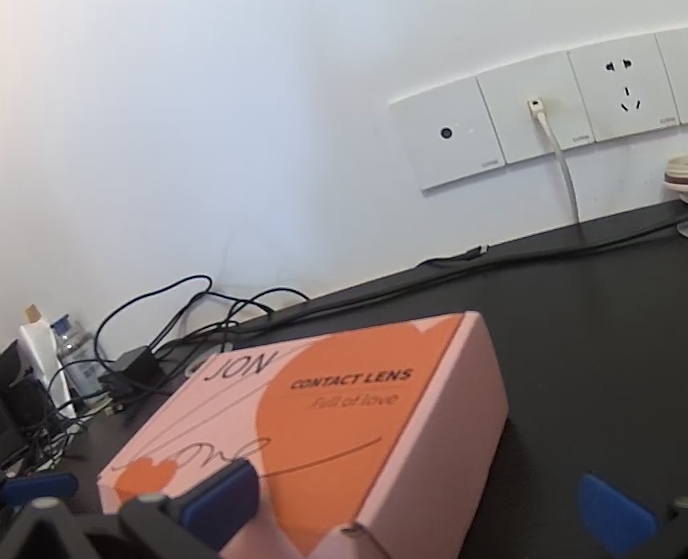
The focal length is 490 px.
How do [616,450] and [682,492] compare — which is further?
[616,450]

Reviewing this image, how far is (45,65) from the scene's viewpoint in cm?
54.9

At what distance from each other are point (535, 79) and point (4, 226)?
0.809 metres

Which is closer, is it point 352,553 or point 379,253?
point 352,553

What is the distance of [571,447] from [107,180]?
609mm

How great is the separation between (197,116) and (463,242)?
0.321m

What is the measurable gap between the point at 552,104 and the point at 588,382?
0.281 m

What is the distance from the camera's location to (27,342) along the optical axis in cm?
70.3

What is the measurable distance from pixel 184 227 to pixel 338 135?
0.223 metres

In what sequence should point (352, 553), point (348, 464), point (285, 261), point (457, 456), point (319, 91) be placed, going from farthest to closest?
point (285, 261), point (319, 91), point (457, 456), point (348, 464), point (352, 553)

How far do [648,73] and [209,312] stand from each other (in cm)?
55.2

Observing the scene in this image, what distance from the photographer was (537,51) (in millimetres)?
381

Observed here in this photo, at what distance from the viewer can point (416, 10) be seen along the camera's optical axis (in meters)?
0.402

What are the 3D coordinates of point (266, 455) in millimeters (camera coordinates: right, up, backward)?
(-26, -56, -149)

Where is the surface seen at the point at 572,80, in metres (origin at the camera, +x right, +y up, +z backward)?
(0.193, 0.185, -0.377)

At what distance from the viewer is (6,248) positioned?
70.9cm

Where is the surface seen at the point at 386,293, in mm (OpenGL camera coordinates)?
(38, -12, -438)

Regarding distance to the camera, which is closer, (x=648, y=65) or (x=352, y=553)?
(x=352, y=553)

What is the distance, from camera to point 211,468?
0.156m

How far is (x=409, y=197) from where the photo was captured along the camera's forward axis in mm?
473

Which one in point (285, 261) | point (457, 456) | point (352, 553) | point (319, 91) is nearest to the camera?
point (352, 553)

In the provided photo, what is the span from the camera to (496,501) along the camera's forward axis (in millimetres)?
173

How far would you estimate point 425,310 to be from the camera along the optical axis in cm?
38.0
